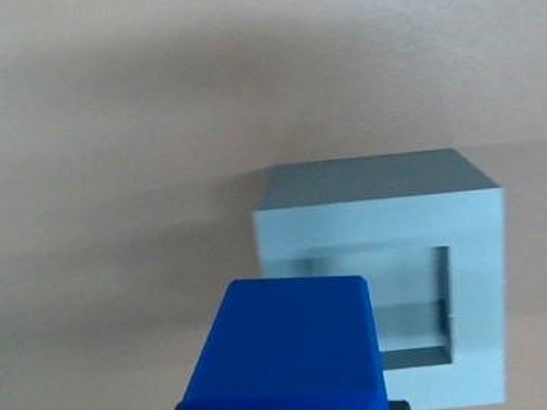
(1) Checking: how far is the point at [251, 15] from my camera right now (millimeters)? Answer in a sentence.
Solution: The point at [251, 15] has a depth from the camera of 272mm.
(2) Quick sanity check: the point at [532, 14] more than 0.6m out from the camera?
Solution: no
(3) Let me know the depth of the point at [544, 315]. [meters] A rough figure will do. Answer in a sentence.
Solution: The range from the camera to the point at [544, 315] is 0.30m.
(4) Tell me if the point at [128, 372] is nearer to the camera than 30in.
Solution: yes
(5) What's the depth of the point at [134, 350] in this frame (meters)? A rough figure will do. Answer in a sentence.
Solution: The range from the camera to the point at [134, 350] is 0.32m.
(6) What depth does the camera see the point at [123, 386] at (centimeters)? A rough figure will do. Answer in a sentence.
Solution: The camera is separated from the point at [123, 386] by 33cm.
